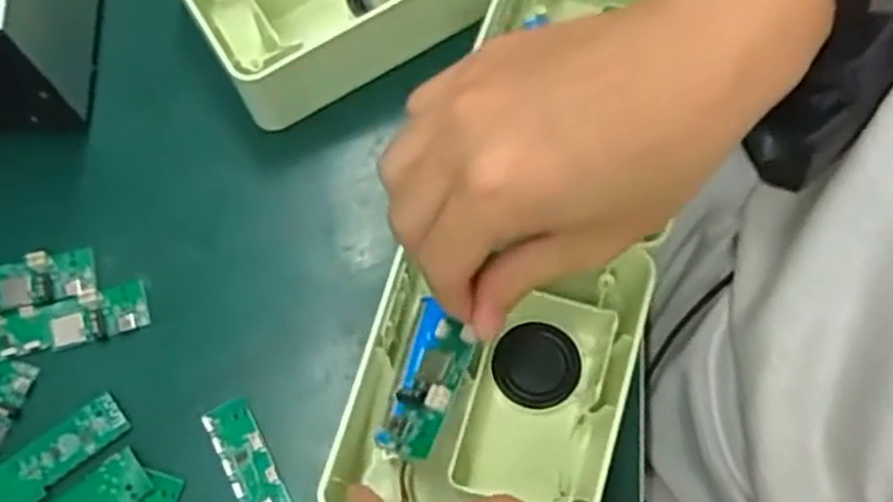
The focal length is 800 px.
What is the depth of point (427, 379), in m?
0.307
